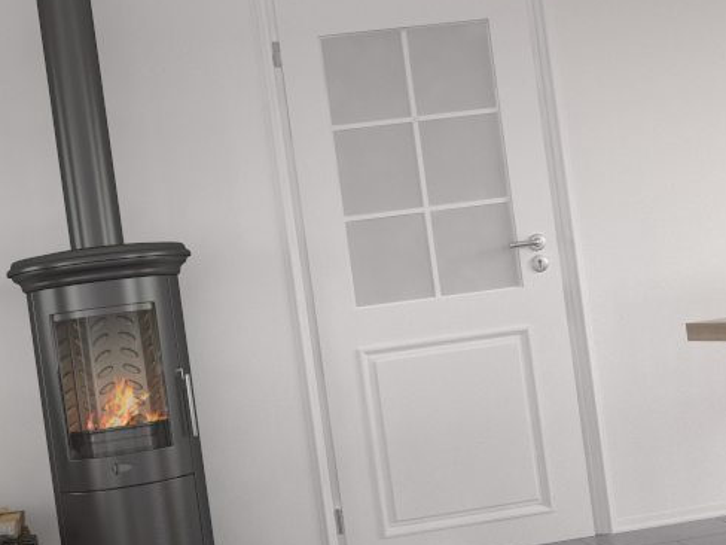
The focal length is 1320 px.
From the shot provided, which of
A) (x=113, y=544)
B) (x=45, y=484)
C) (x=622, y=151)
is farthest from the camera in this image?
(x=622, y=151)

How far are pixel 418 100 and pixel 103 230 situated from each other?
1248mm

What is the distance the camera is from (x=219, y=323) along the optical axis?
177 inches

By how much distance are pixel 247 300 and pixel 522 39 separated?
52.4 inches

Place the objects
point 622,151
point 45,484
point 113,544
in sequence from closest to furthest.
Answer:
point 113,544 < point 45,484 < point 622,151

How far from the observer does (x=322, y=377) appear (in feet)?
14.9

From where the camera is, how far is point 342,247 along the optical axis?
179 inches

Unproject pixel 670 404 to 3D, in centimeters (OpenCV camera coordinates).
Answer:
(110, 47, 467)

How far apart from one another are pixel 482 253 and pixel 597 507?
988 millimetres

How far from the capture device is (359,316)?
4556 millimetres

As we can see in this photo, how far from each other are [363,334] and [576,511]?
0.98 meters

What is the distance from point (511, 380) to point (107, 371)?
1472 mm

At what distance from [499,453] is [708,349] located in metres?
0.85

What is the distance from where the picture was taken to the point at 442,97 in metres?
4.65

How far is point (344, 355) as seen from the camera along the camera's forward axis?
14.9ft

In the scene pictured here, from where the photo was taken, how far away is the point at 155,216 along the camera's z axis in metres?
4.48

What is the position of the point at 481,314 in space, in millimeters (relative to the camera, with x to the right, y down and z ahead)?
(414, 149, 4608)

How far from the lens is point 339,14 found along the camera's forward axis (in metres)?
4.60

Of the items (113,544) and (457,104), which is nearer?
(113,544)

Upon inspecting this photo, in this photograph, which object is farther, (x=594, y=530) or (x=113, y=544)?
(x=594, y=530)

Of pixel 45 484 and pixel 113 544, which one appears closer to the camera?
pixel 113 544

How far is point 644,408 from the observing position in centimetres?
466

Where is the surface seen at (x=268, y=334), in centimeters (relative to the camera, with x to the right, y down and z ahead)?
(-32, 21, 451)
